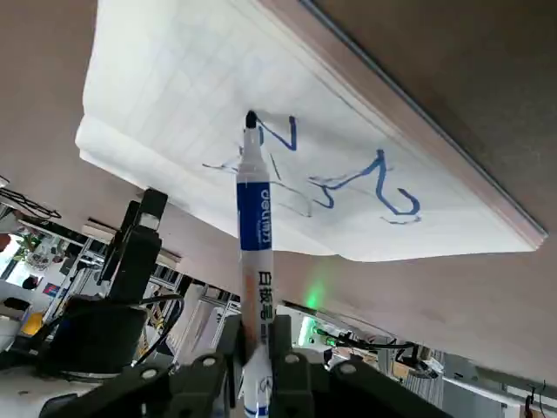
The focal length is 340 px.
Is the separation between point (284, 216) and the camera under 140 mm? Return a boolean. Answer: False
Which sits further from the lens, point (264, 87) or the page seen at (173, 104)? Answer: page seen at (173, 104)
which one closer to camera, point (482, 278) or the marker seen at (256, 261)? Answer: marker seen at (256, 261)
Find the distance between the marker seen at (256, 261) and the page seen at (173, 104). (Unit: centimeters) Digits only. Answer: 8.0
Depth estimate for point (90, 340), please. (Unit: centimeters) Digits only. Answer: 29.1
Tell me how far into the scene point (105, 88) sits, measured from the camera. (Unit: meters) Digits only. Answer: 0.160
